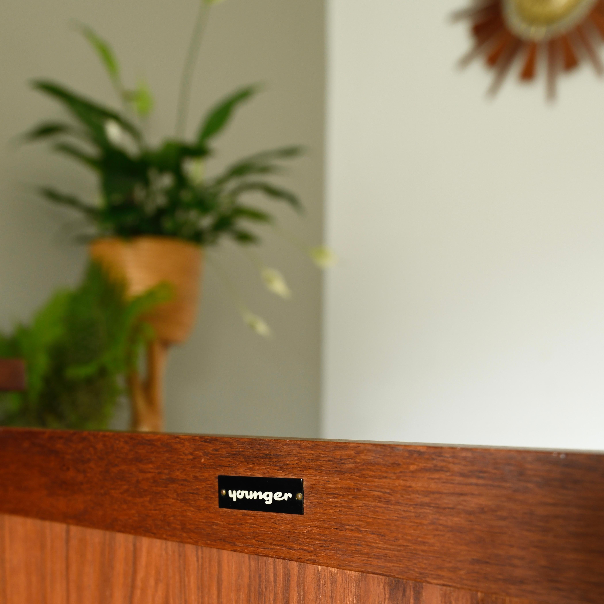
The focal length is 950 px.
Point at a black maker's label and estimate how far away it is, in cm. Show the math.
Position in the image: (261, 494)
Edge pixels: (218, 490), (303, 497)
Span in pixels = √((303 − 218)² + (497 − 490)²) = 85 px
Real span ≈ 4.4 cm
Depth = focal length × real span / span in pixels = 950 × 4.4 / 85 = 49.2 cm
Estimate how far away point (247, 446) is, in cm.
49.2
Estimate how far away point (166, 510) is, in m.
0.52
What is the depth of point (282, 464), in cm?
48.4
